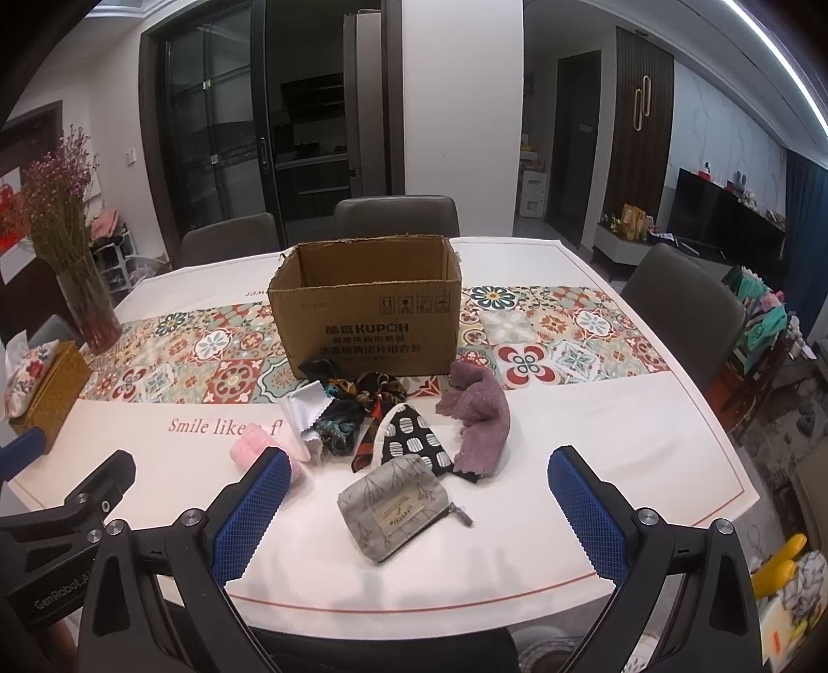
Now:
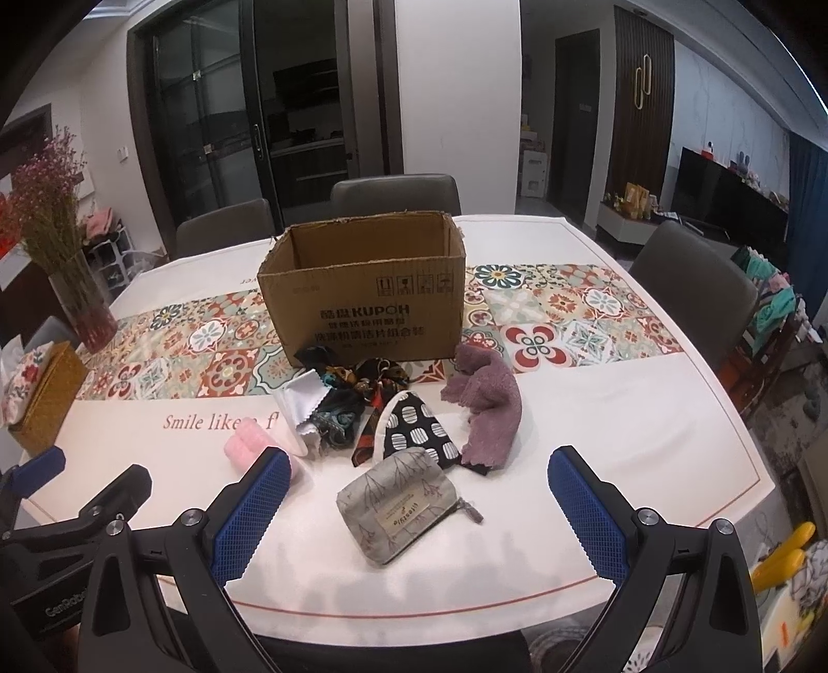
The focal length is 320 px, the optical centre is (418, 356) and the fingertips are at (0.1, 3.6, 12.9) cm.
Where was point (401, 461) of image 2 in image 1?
[398, 466]
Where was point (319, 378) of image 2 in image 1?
[322, 389]
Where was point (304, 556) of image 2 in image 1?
[303, 553]
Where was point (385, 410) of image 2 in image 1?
[384, 420]
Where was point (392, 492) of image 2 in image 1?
[389, 494]
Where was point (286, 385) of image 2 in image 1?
[291, 394]
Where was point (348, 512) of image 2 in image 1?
[348, 510]
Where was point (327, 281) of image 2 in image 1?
[333, 299]
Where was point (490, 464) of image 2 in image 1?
[480, 472]
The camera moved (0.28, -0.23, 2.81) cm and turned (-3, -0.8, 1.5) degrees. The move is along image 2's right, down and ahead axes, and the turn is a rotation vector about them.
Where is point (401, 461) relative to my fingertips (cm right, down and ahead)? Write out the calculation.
Match in image 1: (398, 466)
Lens distortion: small
Corrected for the turn = (398, 466) rotated by (3, 0.8, -1.5) degrees = (405, 448)
Disparity in y = 448 - 461 = -13 px
Pixels from centre = 448 - 356 = 92 px
Depth = (focal length · move down - pixels from centre · move ahead) / disparity = (320 · (-0.23) - 92 · 2.81) / (-13) = (-73.6 - 258.52) / (-13) = -332.12 / (-13) = 25.5 cm
Right of the camera ≈ -1.5 cm
Down from the camera ≈ 8.7 cm
Offset = (right, down, depth) - fingertips = (-1.5, 8.7, 25.5) - (0.1, 3.6, 12.9) = (-1.6, 5.1, 12.6) cm
If I closed now, would that point be between the fingertips? no
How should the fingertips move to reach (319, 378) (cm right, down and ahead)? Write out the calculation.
Match in image 1: (322, 389)
Lens distortion: small
Corrected for the turn = (322, 389) rotated by (3, 0.8, -1.5) degrees = (328, 374)
Disparity in x = 328 - 319 = 9 px, too small to triangulate
Depth ≈ 34.2 cm
Right of the camera ≈ -11.1 cm
Down from the camera ≈ 2.4 cm
Offset = (right, down, depth) - fingertips = (-11.1, 2.4, 34.2) - (0.1, 3.6, 12.9) = (-11.2, -1.2, 21.3) cm
If I closed now, would that point be between the fingertips? no
